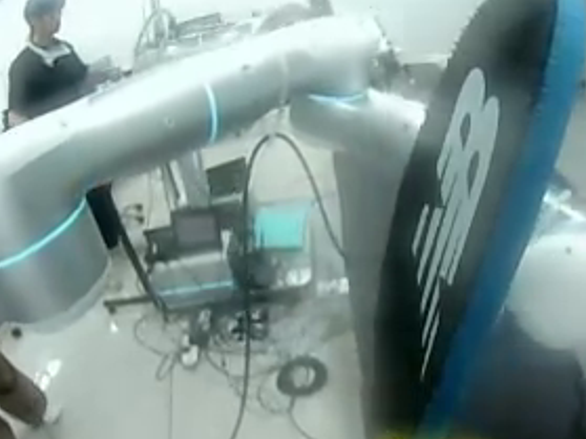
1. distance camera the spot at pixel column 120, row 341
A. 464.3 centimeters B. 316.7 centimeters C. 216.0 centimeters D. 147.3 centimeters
C
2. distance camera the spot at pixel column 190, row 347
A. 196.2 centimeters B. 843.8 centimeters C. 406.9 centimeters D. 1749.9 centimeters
A
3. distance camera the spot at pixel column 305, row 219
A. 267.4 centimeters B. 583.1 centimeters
A
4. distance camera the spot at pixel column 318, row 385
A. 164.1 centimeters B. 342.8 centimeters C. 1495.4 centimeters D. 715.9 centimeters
A
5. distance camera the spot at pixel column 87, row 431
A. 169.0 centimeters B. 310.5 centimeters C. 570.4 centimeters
A
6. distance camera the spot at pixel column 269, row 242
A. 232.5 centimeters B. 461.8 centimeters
A
